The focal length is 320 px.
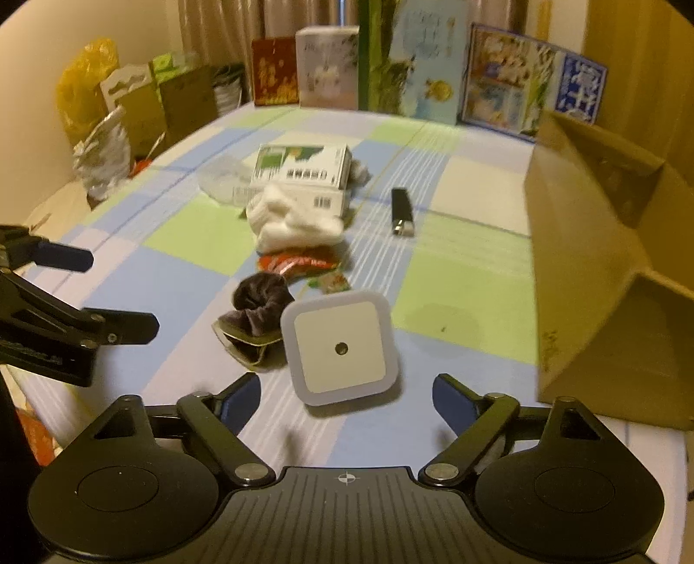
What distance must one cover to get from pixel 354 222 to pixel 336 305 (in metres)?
0.179

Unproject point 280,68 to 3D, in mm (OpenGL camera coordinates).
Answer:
(-143, 511, -573)

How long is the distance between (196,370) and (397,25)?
0.631 metres

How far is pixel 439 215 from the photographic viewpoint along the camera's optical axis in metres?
0.354

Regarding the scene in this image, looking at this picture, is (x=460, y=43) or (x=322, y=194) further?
(x=460, y=43)

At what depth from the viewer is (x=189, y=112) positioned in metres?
1.091

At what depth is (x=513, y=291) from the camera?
10.91 inches

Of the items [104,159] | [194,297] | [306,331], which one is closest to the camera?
[306,331]

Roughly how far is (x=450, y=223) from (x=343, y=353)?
22.5 cm

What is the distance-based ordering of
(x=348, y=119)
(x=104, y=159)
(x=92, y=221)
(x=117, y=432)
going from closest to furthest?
(x=117, y=432) < (x=92, y=221) < (x=348, y=119) < (x=104, y=159)

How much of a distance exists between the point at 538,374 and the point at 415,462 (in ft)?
0.385

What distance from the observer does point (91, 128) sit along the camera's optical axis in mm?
1012

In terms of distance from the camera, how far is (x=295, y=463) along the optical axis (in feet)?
0.595

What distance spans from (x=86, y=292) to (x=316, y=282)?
0.861ft

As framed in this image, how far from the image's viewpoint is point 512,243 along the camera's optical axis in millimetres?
323

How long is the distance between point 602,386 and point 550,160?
0.233 m

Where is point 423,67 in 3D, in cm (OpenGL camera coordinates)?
(14.7, 44.1, -48.8)

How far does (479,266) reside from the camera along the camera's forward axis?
0.299 m

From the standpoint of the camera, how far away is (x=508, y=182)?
16.32 inches

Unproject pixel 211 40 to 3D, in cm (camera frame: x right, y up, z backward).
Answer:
(-78.5, 152.0, -132.1)

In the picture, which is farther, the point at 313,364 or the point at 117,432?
the point at 313,364

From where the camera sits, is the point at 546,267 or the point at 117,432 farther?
the point at 546,267

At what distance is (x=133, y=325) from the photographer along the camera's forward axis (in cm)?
14.8
